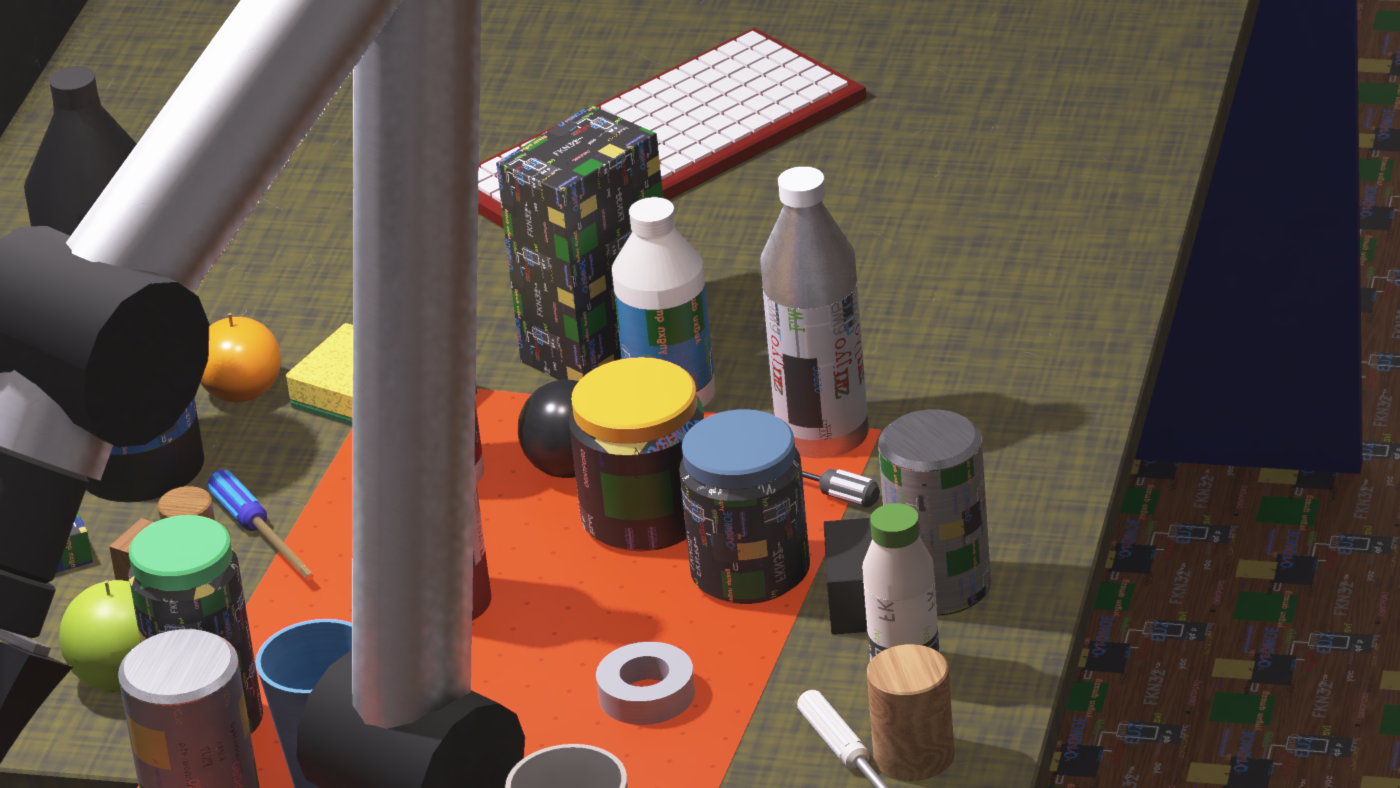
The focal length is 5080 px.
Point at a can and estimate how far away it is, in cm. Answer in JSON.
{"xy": [187, 712], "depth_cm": 310.0}
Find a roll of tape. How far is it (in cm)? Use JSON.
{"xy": [646, 698], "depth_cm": 320.2}
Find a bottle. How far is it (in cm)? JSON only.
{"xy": [813, 322], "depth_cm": 337.4}
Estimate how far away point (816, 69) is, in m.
3.828
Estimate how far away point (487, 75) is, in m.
3.895
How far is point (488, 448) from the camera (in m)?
3.479
